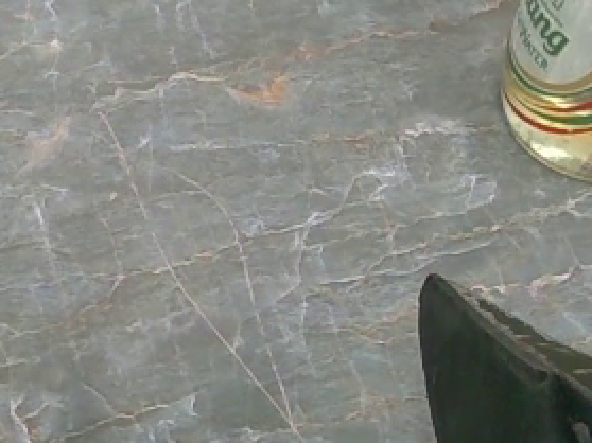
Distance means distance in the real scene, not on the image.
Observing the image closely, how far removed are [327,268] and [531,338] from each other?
136 millimetres

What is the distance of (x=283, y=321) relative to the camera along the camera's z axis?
24.1 cm

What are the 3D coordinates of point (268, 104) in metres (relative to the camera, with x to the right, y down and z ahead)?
(-0.010, -0.040, 0.286)

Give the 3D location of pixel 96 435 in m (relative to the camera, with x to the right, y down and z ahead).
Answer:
(-0.053, 0.057, 0.218)

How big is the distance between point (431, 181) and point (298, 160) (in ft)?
0.141

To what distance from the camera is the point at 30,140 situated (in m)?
0.272

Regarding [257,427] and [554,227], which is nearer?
[257,427]

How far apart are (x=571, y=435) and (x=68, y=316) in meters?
0.171

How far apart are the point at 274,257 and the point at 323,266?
0.015 m

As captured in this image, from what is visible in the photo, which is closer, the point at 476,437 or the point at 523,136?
the point at 476,437

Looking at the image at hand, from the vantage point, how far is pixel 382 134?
0.923 feet

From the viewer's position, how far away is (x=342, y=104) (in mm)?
288

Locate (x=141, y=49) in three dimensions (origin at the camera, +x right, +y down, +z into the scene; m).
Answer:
(-0.057, -0.063, 0.298)

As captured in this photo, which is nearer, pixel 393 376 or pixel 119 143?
pixel 393 376

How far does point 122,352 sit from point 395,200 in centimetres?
9.7

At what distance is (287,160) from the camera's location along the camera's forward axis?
0.897 feet

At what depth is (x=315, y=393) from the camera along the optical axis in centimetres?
23.0

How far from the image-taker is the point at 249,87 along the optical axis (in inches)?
11.42

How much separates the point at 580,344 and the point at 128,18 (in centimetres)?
19.0

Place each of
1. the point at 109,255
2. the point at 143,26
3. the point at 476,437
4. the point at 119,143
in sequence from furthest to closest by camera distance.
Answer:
the point at 143,26, the point at 119,143, the point at 109,255, the point at 476,437

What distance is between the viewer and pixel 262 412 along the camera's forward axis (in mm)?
226

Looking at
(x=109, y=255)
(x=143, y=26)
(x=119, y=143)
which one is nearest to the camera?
(x=109, y=255)

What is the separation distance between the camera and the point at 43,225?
25.4 cm
